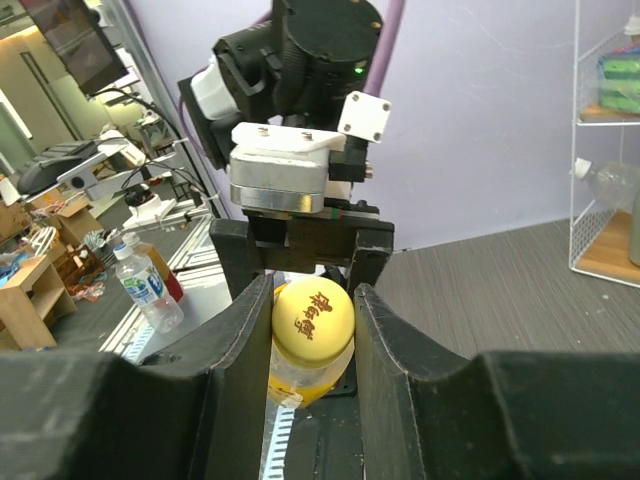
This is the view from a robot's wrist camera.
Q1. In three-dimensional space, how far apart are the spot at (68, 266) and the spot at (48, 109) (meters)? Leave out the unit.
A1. 2.509

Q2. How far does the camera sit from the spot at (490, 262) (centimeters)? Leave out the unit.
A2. 68.8

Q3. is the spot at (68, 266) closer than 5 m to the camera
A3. Yep

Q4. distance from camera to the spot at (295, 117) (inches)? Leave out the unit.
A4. 9.7

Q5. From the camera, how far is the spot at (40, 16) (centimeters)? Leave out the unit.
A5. 68.0

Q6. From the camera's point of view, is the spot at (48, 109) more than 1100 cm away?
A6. Nope

